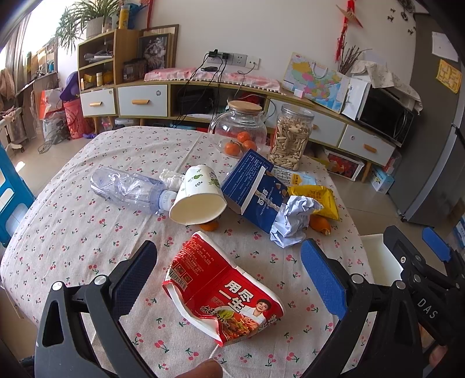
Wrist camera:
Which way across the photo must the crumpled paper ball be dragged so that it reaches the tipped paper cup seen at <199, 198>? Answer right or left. left
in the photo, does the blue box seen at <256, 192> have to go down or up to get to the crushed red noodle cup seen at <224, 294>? down
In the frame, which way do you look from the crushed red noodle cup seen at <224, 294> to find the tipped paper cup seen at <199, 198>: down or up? up
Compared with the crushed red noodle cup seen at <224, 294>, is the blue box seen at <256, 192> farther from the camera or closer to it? farther
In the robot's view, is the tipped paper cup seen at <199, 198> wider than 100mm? no
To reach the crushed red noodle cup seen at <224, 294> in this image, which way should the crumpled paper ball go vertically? down
